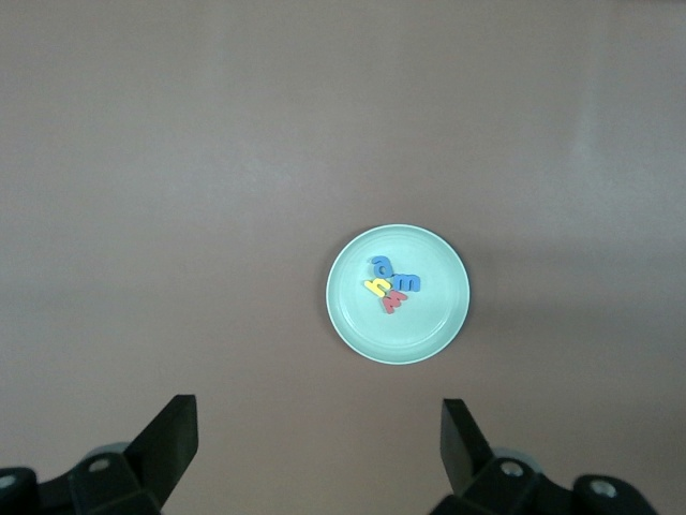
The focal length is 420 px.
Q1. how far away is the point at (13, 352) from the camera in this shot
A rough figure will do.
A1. 65 cm.

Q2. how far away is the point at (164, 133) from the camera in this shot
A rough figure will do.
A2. 60 cm.

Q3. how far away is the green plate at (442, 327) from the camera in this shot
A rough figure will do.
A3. 60 cm.

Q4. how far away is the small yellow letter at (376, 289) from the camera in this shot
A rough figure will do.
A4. 60 cm.

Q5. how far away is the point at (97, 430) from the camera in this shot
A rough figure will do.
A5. 66 cm.

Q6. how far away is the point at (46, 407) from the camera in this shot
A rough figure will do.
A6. 66 cm.

